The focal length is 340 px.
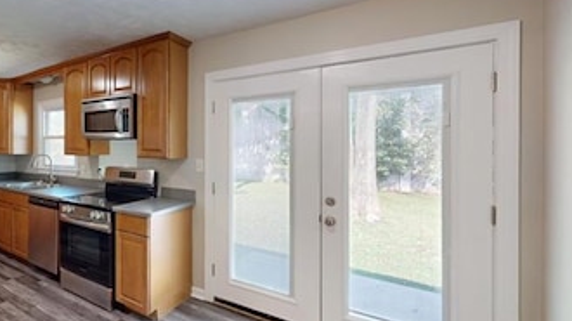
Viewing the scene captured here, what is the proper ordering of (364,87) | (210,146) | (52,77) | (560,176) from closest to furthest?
(560,176), (364,87), (210,146), (52,77)

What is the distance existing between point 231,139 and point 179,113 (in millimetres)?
525

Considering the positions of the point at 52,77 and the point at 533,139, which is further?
the point at 52,77

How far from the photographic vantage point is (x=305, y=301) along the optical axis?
2.66 metres

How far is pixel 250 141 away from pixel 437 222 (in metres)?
1.30

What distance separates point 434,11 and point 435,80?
40 centimetres

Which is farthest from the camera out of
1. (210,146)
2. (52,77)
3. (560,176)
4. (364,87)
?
(52,77)

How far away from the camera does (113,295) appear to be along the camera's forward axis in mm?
2593

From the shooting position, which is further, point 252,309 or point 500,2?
point 252,309

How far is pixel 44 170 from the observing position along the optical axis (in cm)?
397

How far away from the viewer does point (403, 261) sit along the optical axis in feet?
8.12

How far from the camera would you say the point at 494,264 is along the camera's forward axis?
2.27m

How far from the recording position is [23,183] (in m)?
3.83

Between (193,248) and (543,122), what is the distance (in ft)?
8.02

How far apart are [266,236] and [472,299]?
4.09 feet

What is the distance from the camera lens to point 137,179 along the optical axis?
123 inches

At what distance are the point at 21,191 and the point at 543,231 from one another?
4.26 metres

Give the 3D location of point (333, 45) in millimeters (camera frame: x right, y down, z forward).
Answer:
(250, -781, 2502)

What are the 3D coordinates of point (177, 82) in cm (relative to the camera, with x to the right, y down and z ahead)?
(-98, -68, 282)

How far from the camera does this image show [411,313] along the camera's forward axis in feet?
8.09

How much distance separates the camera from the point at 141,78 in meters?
2.81

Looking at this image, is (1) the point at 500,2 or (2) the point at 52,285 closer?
(1) the point at 500,2

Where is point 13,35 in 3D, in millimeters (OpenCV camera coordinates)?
(-2227, -1028, 2229)
